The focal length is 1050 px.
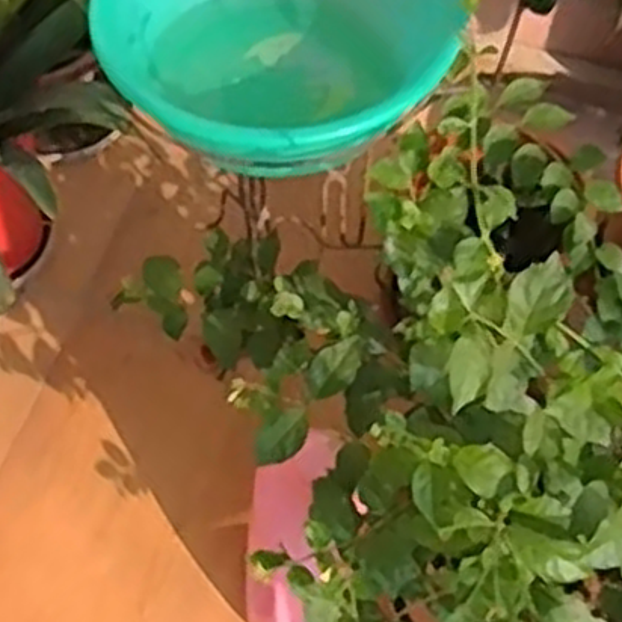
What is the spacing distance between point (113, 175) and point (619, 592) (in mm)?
966

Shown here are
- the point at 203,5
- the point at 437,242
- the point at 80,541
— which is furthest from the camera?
the point at 80,541

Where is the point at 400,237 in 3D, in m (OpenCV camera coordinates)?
(0.084, -0.068, 1.002)

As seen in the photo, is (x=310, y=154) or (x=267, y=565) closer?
(x=267, y=565)

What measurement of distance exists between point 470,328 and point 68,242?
35.66 inches

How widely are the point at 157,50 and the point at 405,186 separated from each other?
0.363 m

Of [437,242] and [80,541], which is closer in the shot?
[437,242]

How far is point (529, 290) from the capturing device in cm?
82.6

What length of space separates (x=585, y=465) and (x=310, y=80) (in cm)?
53.2

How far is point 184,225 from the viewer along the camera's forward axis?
1592 millimetres

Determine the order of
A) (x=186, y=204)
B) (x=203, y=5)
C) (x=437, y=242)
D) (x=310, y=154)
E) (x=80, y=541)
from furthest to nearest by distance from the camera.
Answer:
(x=186, y=204) → (x=80, y=541) → (x=203, y=5) → (x=310, y=154) → (x=437, y=242)

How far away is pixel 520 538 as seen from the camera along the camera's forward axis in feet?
2.772

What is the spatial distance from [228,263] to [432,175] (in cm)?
33.5

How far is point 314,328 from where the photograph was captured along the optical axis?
3.412 feet

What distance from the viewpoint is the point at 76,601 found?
51.13 inches

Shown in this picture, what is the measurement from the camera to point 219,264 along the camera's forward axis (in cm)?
128.3

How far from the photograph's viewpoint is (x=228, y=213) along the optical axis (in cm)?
153.6

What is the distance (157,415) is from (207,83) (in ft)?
1.483

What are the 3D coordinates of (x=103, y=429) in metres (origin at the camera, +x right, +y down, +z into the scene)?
(-0.283, 0.162, 1.405)

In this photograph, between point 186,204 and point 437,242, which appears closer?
point 437,242

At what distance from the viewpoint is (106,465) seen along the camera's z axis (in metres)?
1.378

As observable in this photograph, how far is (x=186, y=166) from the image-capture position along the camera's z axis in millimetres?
1649

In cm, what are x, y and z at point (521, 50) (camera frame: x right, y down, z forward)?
(33.4, -41.3, 171.2)
